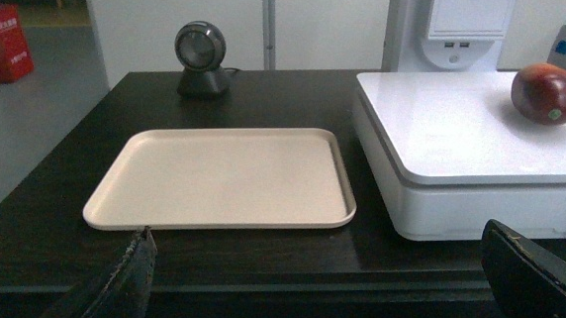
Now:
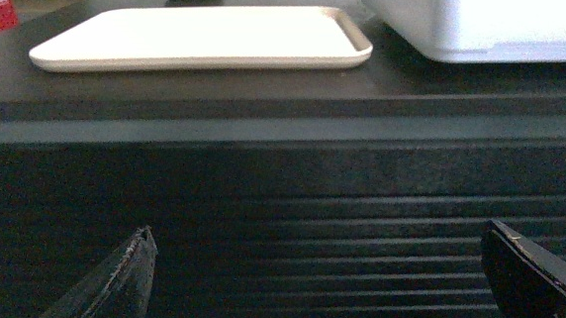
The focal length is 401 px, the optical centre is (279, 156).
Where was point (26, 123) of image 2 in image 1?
hidden
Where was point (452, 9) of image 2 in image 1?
[414, 205]
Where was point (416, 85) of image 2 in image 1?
[386, 256]
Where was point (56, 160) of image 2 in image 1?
hidden
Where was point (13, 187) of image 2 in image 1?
out of view
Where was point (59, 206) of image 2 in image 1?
out of view
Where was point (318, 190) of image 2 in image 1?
out of view
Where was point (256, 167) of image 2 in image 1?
[263, 314]
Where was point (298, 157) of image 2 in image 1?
[295, 307]
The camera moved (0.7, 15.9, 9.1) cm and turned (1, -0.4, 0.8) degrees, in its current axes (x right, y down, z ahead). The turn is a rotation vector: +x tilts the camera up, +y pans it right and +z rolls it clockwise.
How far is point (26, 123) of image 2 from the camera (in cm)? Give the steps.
Same point in image 1: hidden, so can't triangulate
Estimated depth ≈ 30.2 cm
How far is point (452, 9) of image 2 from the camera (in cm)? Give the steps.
Same point in image 1: (414, 205)
Lens distortion: small
With the camera's turn undone = (414, 205) rotated by (-1, 0.4, -0.8) degrees = (418, 210)
Parallax in y = 210 - 9 = 201 px
Pixels from centre = 210 - 156 = 54 px
Depth = (focal length · move down - pixels from centre · move ahead) / parallax = (401 · 15.9 - 54 · 9.1) / 201 = (6375.9 - 491.4) / 201 = 5884.5 / 201 = 29.3 cm
